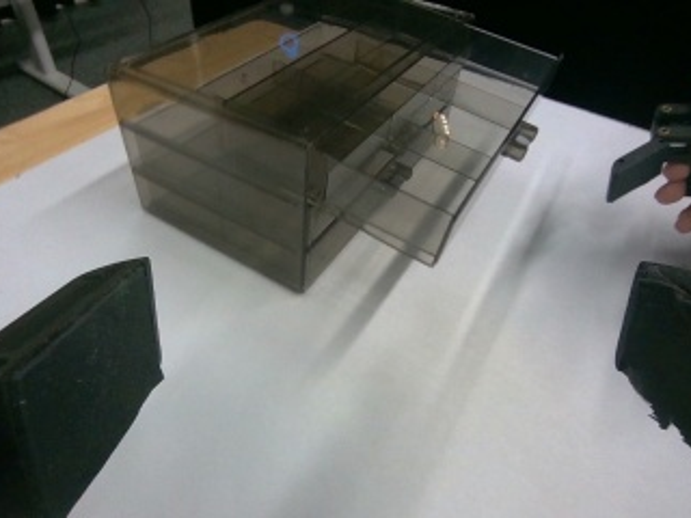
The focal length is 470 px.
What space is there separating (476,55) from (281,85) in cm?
16.9

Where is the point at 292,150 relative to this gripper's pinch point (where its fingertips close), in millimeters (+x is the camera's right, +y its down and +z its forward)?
(-34, -58, 105)

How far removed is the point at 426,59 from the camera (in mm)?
301

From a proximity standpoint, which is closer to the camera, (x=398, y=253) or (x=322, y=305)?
(x=322, y=305)

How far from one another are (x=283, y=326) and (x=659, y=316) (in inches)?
8.53

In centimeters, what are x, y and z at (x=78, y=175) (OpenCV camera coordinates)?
(-19.8, -6.2, 34.6)

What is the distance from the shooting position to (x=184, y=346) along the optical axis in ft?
0.843

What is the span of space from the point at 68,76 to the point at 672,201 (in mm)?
1823

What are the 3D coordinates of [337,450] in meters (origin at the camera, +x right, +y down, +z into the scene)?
(-0.004, 0.093, 0.227)

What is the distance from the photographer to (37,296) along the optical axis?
0.270 m

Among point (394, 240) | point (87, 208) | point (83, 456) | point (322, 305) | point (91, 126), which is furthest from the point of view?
point (91, 126)

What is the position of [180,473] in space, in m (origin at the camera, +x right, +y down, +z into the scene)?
(-0.075, 0.098, 0.212)

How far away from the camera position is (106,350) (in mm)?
72

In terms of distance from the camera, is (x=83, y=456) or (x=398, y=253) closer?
(x=83, y=456)

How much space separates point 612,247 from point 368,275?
192 mm

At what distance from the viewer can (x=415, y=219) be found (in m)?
0.214

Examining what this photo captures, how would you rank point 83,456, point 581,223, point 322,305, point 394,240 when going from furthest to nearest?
point 581,223 > point 322,305 > point 394,240 > point 83,456

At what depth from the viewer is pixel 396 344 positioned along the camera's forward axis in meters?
0.273

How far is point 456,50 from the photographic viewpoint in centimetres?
34.7

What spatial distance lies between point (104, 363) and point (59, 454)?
1.4cm

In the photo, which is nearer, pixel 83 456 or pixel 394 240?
pixel 83 456

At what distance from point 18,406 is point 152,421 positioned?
0.189 m

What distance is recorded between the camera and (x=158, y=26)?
195.5 cm

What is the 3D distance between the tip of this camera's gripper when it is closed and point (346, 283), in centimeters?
18.8

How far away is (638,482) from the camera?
0.756 ft

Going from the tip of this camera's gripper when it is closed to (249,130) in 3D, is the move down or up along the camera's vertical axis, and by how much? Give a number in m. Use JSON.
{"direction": "up", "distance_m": 0.069}

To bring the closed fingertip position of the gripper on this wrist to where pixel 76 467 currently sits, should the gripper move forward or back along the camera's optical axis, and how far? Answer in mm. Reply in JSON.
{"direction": "back", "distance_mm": 47}
